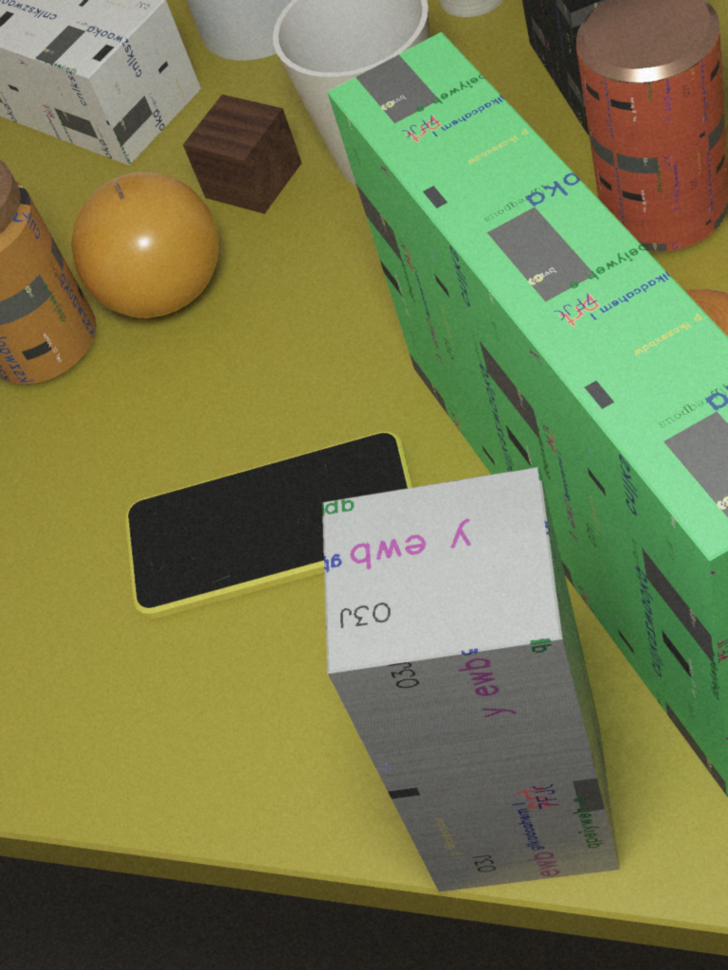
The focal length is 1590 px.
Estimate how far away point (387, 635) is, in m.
0.500
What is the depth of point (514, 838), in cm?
60.8
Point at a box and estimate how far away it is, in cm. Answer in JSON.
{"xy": [469, 677], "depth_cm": 50.3}
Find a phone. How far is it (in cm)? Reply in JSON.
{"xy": [250, 524], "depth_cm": 76.7}
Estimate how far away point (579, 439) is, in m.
0.567
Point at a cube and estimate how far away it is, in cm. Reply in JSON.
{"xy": [243, 153], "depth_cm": 86.9}
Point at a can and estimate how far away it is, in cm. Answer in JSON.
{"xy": [657, 117], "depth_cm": 73.9}
